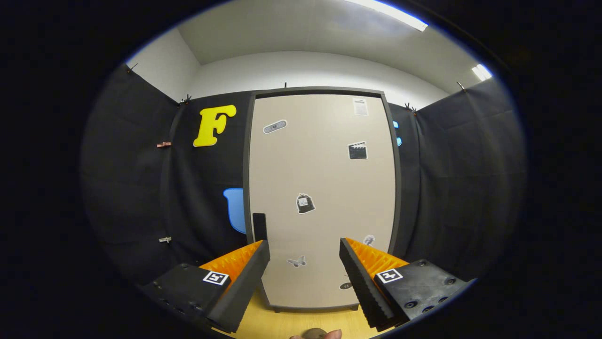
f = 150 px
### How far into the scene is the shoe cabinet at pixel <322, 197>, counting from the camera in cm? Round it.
32 cm or so.

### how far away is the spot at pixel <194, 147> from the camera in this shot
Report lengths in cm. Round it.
76 cm, roughly.

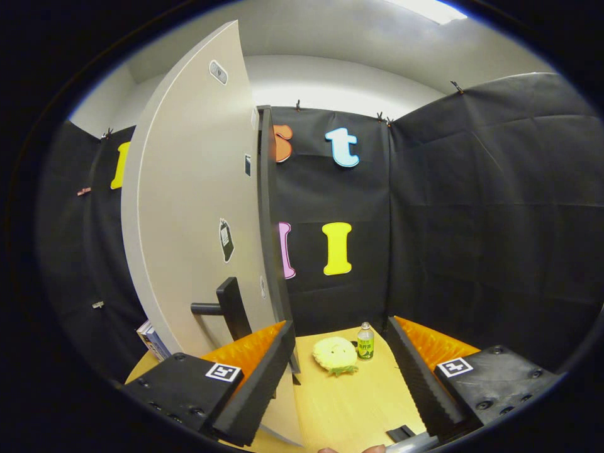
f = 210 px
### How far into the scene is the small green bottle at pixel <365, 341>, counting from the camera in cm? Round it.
54 cm or so.

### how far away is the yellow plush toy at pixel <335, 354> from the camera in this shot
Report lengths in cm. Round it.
56 cm, roughly.

